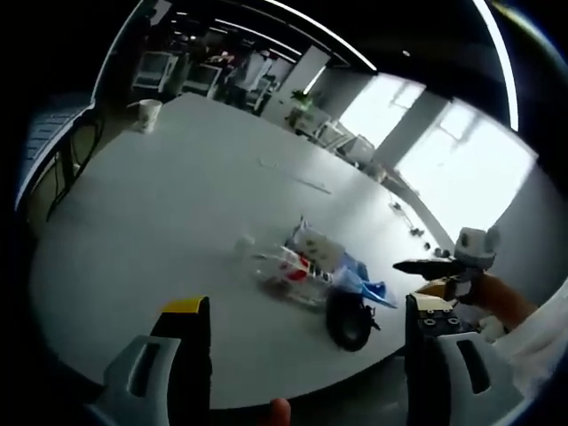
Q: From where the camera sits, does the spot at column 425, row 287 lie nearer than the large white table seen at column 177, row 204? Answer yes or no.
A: Yes.
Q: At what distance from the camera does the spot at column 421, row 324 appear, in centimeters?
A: About 6.5 cm.
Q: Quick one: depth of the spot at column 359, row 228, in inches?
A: About 25.5 in.
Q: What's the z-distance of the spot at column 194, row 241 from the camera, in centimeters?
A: About 26.1 cm.
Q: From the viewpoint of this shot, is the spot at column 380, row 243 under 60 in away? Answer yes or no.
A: Yes.
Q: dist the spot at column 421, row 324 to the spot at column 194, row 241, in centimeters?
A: About 29.9 cm.
